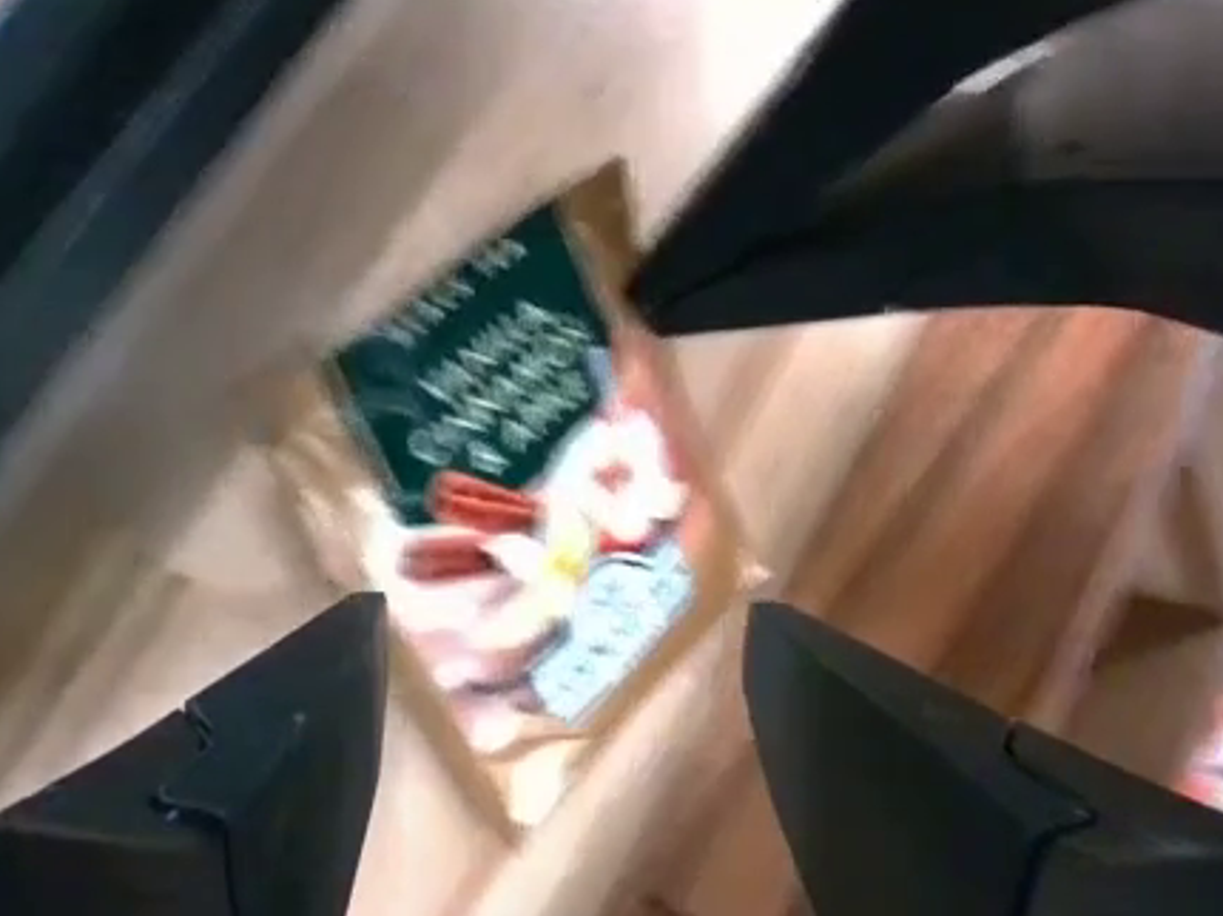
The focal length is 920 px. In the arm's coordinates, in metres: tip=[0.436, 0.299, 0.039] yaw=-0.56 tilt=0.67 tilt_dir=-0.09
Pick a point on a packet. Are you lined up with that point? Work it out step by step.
Packet: at (487, 453)
Spot straight below the gripper: (502, 620)
Offset right in the image ~ -0.004 m
Offset up in the image ~ 0.023 m
Image right, in the arm's axes = (cos(yaw), sin(yaw)) = (cos(-0.56), sin(-0.56)) = (0.847, -0.531)
Image up, in the arm's axes = (-sin(yaw), cos(yaw)) = (0.531, 0.847)
Move = offset right * image right + offset up * image up = -0.004 * (0.847, -0.531) + 0.023 * (0.531, 0.847) = (0.009, 0.022) m
New position = tip + move = (0.436, 0.299) + (0.009, 0.022) = (0.445, 0.321) m
Length of the move = sqrt(0.009**2 + 0.022**2) = 0.024 m
Lined up (within 0.02 m)? 0.024 >= 0.02, so no
